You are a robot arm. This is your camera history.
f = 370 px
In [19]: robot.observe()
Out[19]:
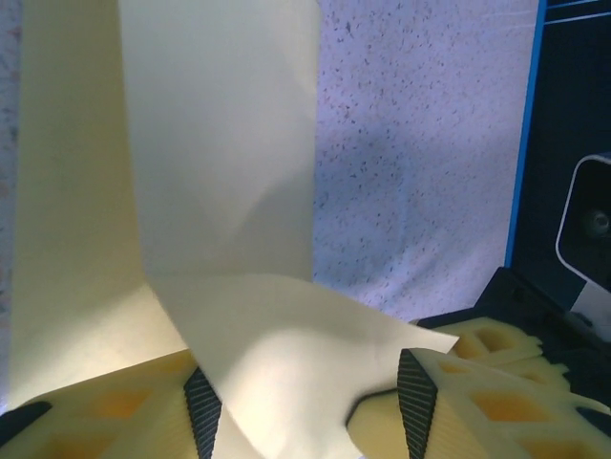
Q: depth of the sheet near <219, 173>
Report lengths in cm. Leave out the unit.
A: 12.6
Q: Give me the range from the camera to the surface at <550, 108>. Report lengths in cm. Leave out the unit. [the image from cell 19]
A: 51.3
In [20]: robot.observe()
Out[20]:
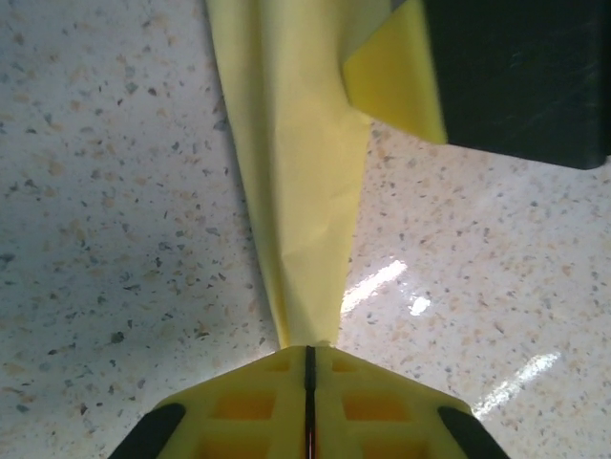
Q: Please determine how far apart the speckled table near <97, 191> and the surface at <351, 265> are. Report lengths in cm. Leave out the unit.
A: 8.3
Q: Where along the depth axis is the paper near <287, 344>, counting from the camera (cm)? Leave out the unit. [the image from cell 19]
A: 11.3
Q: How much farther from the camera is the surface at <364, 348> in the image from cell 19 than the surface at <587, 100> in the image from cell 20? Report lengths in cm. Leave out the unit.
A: 5.2
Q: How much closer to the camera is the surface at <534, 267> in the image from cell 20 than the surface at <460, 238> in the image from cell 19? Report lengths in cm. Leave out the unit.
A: 19.3
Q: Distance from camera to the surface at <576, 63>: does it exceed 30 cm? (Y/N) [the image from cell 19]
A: Y
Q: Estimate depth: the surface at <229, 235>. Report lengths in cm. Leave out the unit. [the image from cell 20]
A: 11.8
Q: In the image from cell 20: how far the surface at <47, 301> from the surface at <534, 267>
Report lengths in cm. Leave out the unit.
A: 17.6
